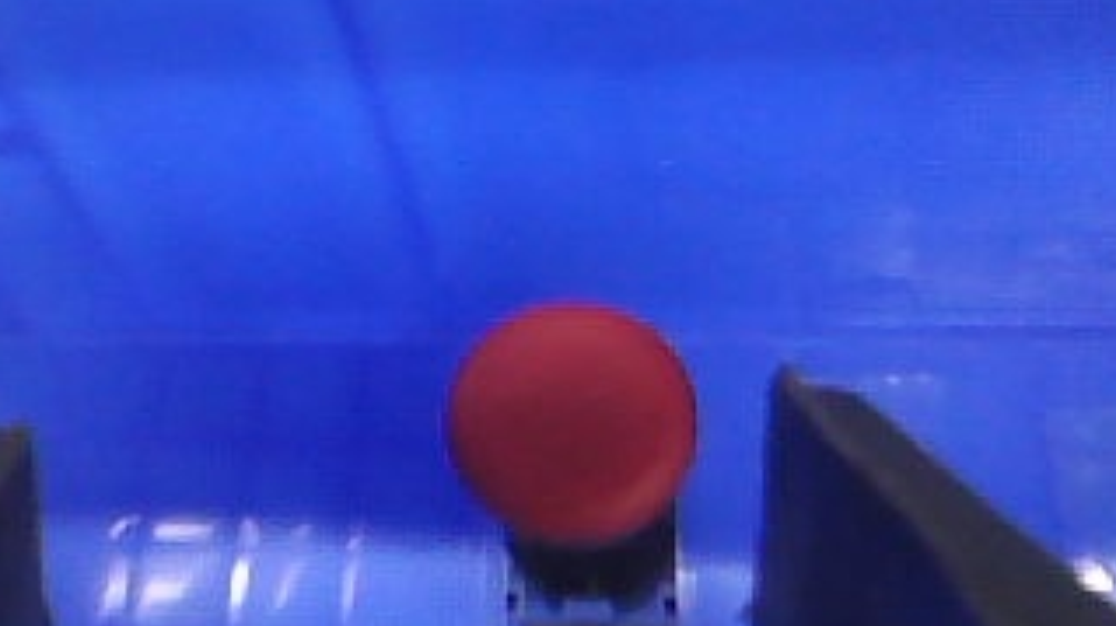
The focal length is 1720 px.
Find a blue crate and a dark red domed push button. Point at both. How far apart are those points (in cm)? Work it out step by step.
Blue crate: at (991, 50), depth: about 25.8 cm
Dark red domed push button: at (571, 400), depth: about 26.2 cm
Gap in the image plane: about 8.2 cm
Depth gap = 26.2 - 25.8 = 0.4 cm
Total distance = sqrt(gap in the image plane^2 + depth gap^2) = sqrt(8.2^2 + 0.4^2) = 8.2 cm
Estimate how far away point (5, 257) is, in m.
0.342
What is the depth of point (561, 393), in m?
0.263
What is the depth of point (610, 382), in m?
0.262
